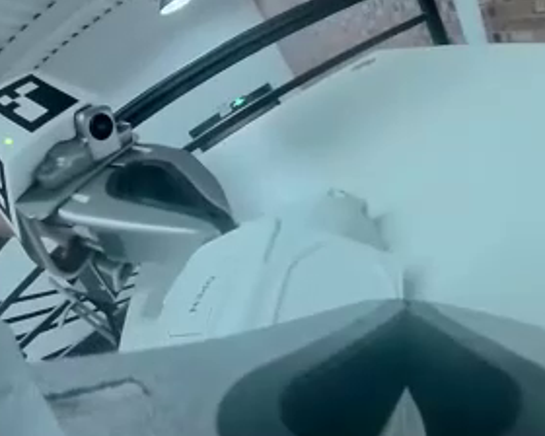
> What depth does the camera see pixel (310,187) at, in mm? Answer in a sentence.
The distance from the camera to pixel (310,187) is 317 mm.
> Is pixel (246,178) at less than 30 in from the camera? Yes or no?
Yes.
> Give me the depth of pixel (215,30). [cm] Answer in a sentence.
The camera is separated from pixel (215,30) by 521.6 cm.
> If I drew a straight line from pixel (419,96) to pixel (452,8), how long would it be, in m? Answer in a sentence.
The actual distance between pixel (419,96) and pixel (452,8) is close to 1.114 m.
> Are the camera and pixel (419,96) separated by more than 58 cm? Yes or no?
No.
